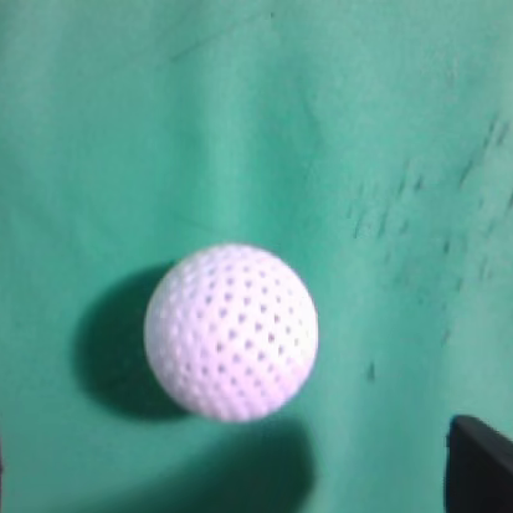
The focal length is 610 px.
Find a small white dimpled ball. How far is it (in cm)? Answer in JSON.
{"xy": [230, 326], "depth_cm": 12.7}
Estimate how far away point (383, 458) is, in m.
0.168
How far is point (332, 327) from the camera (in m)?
0.165
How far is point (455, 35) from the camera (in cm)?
16.0
